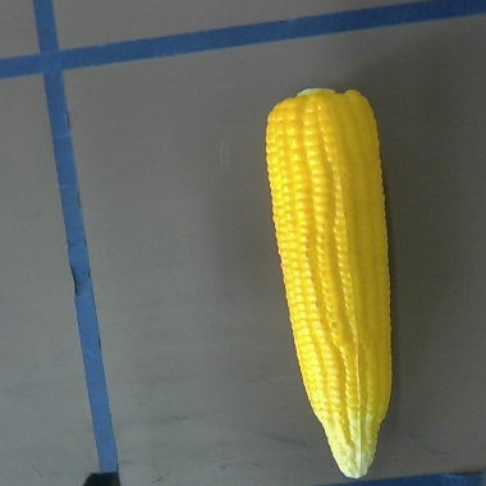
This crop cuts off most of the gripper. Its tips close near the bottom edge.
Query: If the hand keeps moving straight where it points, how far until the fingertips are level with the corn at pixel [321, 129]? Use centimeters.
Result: I'd say 10.9 cm.
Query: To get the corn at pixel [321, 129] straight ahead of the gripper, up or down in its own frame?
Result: Move the gripper up.
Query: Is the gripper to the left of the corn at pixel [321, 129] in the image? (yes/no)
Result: yes
